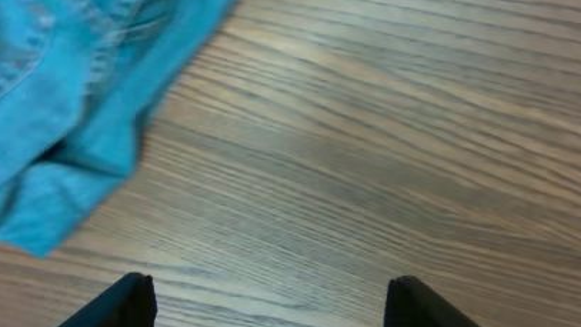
Relative to the camera, the surface at (177,306) sits at a depth of 327 millimetres.
The depth of the surface at (187,314) is 328 millimetres.
The camera is separated from the surface at (327,86) by 284 millimetres.
The z-distance from the camera to the surface at (464,23) is 268 millimetres.
Straight-line distance, the surface at (464,23) to the surface at (14,94): 288 millimetres.
The z-distance from the camera to the surface at (14,94) is 296 millimetres.
